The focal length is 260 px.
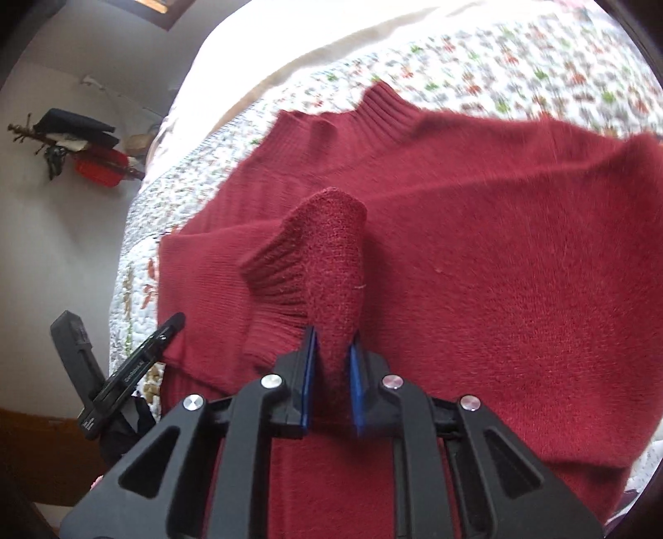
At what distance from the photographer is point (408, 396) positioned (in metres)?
0.068

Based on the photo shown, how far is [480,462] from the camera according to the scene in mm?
41

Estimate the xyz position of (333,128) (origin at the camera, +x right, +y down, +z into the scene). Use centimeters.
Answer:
(0.1, -12.4, 19.3)

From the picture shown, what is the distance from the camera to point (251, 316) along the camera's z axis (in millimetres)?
179

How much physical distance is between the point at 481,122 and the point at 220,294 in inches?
9.56

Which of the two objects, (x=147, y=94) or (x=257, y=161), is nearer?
(x=257, y=161)

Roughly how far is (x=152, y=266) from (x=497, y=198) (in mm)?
463

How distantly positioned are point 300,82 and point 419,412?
334 mm

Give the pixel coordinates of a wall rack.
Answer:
(26,130)

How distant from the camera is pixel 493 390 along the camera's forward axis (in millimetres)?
98

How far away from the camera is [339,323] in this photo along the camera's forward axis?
0.113 m

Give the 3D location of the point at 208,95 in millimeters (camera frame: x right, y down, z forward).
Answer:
(-297, -427, 450)

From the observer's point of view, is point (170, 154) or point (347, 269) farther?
point (170, 154)

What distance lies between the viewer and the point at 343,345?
110 millimetres

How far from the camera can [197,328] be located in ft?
0.722

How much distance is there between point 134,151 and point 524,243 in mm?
2477

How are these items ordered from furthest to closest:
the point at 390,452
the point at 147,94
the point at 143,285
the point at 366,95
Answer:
the point at 147,94, the point at 143,285, the point at 366,95, the point at 390,452

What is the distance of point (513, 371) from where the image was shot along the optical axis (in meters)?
0.095
